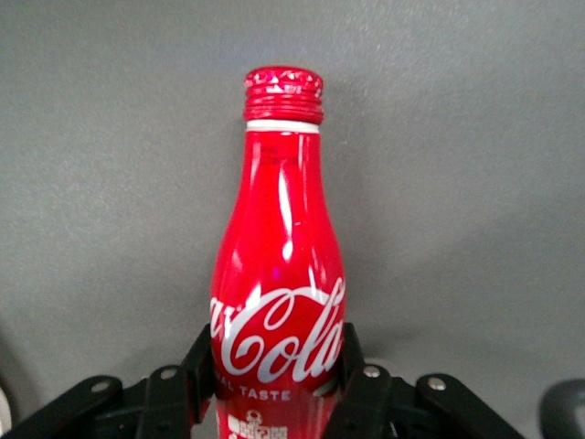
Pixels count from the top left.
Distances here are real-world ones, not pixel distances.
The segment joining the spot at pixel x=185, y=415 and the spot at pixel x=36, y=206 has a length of 13.2 cm.
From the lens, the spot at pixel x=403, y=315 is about 16.7 cm away.
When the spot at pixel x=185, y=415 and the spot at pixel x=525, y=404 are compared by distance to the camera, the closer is the spot at pixel x=185, y=415.
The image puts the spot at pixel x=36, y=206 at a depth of 16.0 cm.
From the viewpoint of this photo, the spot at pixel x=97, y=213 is 16.1 cm away.
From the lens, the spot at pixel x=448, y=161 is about 15.7 cm away.
